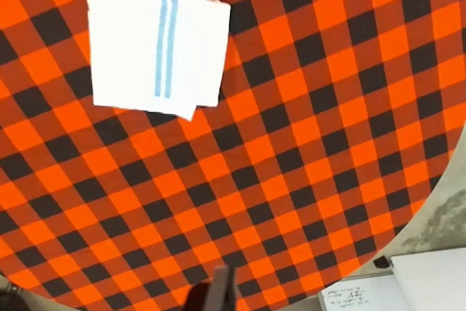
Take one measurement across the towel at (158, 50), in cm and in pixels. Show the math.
Physical span ≈ 18.0 cm
Edges: (91, 40), (224, 61)
Apparent span = √((224 − 91)² + (61 − 40)²) = 135 px
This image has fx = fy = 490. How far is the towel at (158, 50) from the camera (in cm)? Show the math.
Depth = focal length × physical span / apparent span = 490 × 18.0 / 135 = 65.3 cm
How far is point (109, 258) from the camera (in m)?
0.884
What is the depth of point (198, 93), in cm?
72.4
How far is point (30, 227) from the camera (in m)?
0.825
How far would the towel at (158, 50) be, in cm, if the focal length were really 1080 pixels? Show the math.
Depth = focal length × physical span / apparent span = 1080 × 18.0 / 135 = 144.0 cm
